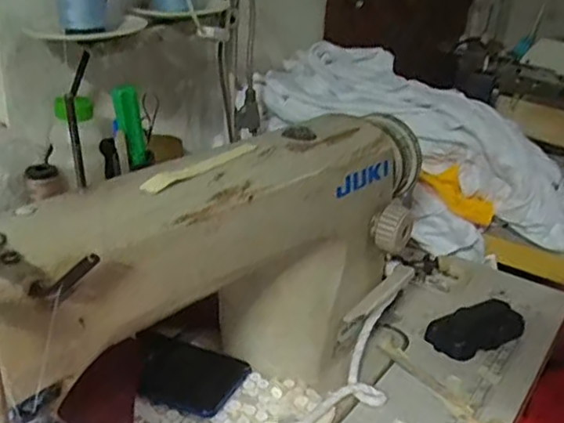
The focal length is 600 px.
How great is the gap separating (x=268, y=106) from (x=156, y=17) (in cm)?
18.8

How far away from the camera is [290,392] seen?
51.4 centimetres

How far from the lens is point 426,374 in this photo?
55.2 cm

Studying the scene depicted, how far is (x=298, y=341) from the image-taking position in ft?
1.675

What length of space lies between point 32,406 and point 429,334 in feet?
1.370

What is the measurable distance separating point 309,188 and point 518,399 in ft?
0.932

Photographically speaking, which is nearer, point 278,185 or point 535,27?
point 278,185

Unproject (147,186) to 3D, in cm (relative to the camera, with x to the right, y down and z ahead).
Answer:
(-7.9, -1.4, 35.0)

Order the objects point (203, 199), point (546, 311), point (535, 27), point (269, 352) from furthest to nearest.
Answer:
point (535, 27)
point (546, 311)
point (269, 352)
point (203, 199)

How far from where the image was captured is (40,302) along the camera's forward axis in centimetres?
26.8

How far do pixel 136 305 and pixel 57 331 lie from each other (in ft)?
0.172

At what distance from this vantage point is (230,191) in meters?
0.377

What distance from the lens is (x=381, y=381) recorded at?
1.747 feet

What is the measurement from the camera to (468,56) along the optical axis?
142.7 centimetres

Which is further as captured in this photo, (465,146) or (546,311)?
(465,146)

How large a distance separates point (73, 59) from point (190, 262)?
426 mm

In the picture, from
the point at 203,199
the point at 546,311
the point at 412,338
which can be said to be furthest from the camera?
the point at 546,311

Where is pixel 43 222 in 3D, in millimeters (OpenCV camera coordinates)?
(-119, 6, 298)

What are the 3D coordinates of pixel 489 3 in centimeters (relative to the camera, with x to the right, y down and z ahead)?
(55.7, -55.7, 159.7)

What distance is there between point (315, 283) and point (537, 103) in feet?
3.339

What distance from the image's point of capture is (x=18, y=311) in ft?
0.864

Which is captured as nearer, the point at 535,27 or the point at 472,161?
the point at 472,161

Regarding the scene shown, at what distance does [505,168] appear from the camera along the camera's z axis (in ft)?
2.510
